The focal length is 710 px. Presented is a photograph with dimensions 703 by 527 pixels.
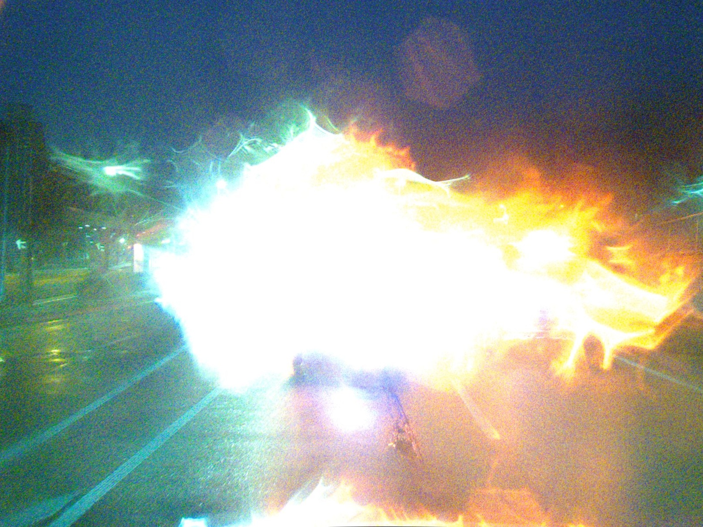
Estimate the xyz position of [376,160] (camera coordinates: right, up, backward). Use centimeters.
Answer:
(200, 772, -5543)

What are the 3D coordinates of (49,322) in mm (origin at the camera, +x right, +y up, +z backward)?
(-7212, -1350, -17351)

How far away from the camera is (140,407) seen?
24.1ft

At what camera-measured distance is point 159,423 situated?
673 centimetres

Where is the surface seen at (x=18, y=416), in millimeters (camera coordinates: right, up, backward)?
(-3231, -1417, -7057)

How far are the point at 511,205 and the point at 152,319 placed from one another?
39588mm

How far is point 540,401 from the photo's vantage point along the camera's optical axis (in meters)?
7.64

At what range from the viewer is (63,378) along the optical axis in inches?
364

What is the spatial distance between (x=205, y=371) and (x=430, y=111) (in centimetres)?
4708

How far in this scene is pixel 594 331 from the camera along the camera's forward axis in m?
10.6

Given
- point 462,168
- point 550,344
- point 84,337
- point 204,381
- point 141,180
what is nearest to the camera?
point 204,381

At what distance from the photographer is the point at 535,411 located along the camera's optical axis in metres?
7.17

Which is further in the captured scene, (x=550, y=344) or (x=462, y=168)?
(x=462, y=168)

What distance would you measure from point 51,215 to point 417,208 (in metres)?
36.3

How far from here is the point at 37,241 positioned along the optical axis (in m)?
23.9

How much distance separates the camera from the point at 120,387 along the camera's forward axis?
8.40m

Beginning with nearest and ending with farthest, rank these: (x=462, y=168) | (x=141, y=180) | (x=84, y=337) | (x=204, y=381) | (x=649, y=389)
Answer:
(x=649, y=389)
(x=204, y=381)
(x=84, y=337)
(x=141, y=180)
(x=462, y=168)

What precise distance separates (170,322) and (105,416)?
10.8 meters

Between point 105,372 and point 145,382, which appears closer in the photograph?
point 145,382

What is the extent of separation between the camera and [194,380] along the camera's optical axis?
887 centimetres

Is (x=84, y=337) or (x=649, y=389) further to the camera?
(x=84, y=337)

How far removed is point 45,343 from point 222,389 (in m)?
6.05

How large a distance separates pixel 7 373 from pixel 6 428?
3.33 m
